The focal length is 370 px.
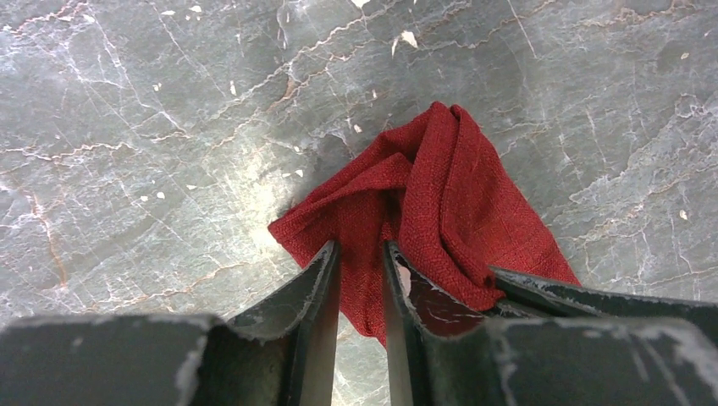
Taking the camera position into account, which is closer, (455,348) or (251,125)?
(455,348)

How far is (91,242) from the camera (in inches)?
6.31

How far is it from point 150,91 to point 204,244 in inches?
2.67

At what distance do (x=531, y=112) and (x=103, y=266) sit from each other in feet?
0.665

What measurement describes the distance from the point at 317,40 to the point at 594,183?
0.141 metres

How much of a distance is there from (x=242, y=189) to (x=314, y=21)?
76 millimetres

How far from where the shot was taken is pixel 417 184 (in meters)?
0.117

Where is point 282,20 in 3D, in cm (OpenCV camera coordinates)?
(-3.3, -7.3, 14.5)

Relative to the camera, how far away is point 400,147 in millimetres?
143

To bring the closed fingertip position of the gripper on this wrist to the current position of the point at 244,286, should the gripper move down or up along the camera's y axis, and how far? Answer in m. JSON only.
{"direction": "down", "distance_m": 0.020}

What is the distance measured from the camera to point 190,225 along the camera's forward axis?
0.530 ft

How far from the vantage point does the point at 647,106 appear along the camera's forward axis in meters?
0.164

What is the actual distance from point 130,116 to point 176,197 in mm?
37

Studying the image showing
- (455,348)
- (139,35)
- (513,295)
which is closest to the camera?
(455,348)

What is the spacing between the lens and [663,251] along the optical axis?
182 mm

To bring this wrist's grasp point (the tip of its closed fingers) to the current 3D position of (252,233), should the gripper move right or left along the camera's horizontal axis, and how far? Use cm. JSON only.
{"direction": "left", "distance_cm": 4.8}

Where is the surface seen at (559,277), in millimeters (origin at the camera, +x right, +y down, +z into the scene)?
(85, 32, 160)

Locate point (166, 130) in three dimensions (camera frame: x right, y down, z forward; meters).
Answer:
(-0.083, -0.031, 0.152)

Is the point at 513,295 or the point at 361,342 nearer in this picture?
the point at 513,295

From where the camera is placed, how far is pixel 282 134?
0.509 feet

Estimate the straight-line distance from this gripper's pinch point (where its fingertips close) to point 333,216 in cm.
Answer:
1.7

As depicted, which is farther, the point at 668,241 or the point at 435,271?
the point at 668,241

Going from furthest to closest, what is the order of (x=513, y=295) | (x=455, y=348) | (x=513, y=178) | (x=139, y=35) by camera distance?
1. (x=513, y=178)
2. (x=139, y=35)
3. (x=513, y=295)
4. (x=455, y=348)

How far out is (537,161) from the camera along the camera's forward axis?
166mm

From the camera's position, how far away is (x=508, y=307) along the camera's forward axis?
0.097 meters

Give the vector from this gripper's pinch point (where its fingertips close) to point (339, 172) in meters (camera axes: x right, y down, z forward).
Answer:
(-0.008, -0.032, 0.003)

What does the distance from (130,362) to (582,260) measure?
0.643ft
